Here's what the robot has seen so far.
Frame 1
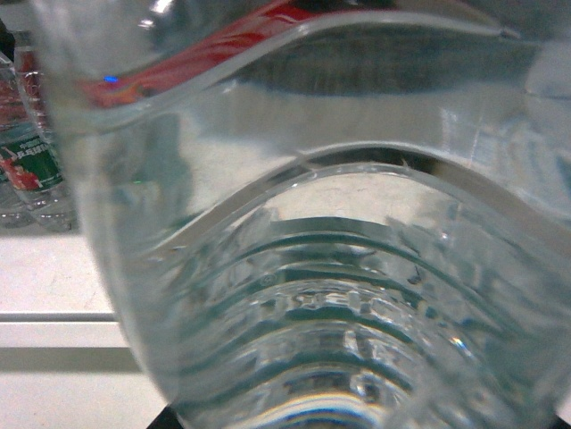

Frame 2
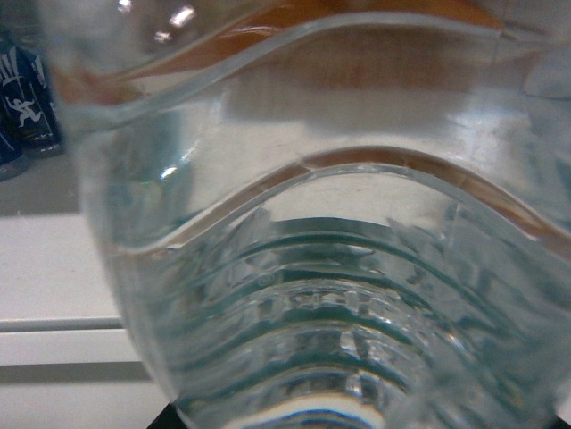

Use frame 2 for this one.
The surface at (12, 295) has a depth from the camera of 11.3 in.
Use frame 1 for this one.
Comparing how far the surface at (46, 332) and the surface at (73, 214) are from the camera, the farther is the surface at (73, 214).
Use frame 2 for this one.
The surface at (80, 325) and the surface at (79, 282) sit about 1.7 in from each other.
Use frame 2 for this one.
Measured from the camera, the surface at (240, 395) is 3.5 in away.
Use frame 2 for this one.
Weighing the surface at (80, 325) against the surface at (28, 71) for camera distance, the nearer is the surface at (80, 325).
